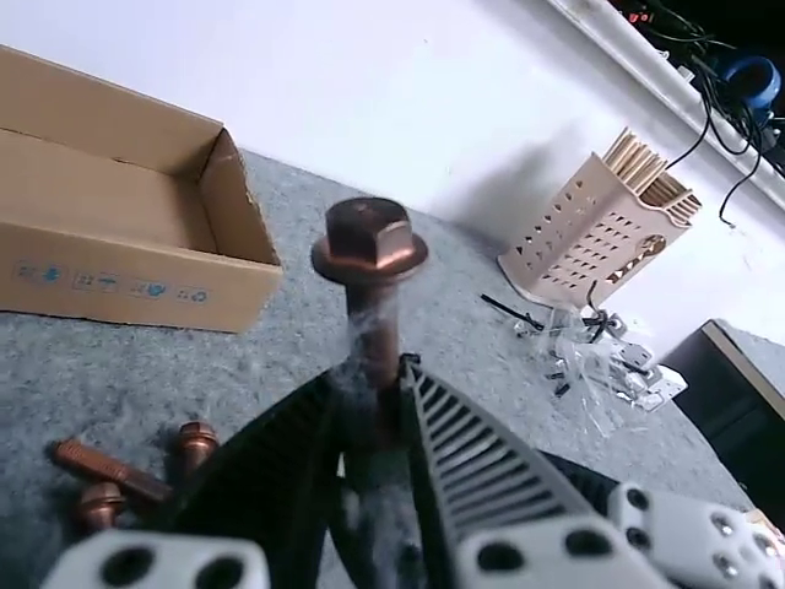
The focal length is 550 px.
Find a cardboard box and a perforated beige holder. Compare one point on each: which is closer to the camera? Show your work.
Cardboard box: pixel (131, 223), depth ≈ 33.6 cm
Perforated beige holder: pixel (604, 230), depth ≈ 60.9 cm
Comparison: 33.6 < 60.9
Closer: cardboard box
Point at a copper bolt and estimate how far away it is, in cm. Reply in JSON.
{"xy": [102, 502], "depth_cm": 20.6}
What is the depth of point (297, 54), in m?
0.458
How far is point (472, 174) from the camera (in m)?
0.639
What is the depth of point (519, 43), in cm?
54.3
